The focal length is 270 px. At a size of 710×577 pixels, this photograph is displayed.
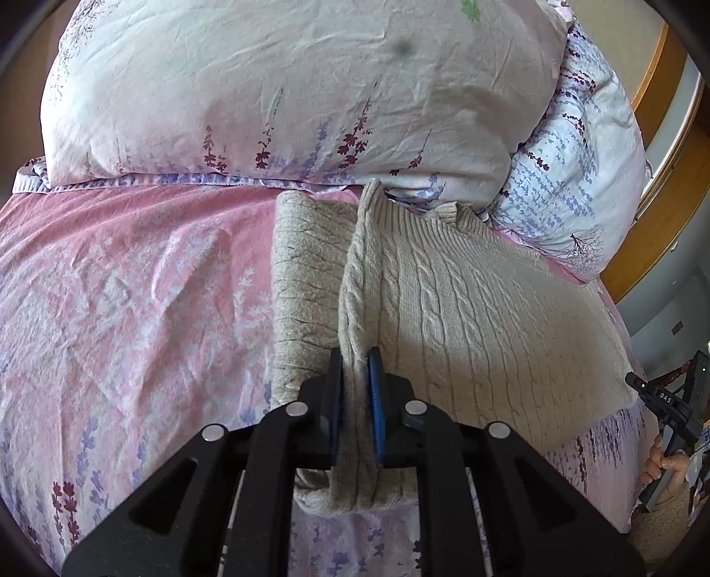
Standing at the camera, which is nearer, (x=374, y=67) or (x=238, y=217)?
(x=374, y=67)

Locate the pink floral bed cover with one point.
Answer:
[132,289]

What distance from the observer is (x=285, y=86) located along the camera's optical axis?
0.416 feet

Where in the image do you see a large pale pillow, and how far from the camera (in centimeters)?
(289, 89), 12.9 centimeters

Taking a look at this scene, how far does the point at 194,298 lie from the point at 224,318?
0.071 feet

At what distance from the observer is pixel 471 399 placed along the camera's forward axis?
0.123 meters

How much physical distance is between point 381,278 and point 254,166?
0.408 feet

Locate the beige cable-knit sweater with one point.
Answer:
(466,320)

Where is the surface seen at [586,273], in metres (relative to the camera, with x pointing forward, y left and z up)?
(0.360, -0.423, 0.031)

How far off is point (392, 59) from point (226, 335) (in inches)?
7.47

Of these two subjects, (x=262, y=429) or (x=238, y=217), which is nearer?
(x=262, y=429)

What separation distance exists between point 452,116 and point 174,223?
0.717 feet

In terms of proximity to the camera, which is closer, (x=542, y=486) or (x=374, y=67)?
(x=542, y=486)

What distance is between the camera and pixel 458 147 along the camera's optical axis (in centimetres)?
19.7

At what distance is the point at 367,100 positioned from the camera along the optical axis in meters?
0.148

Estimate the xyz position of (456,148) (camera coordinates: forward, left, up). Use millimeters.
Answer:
(197, -87, 120)

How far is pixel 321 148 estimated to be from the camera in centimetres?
17.3

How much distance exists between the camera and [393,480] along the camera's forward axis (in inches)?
3.52

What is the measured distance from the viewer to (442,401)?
117 millimetres

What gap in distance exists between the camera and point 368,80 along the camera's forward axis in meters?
0.135
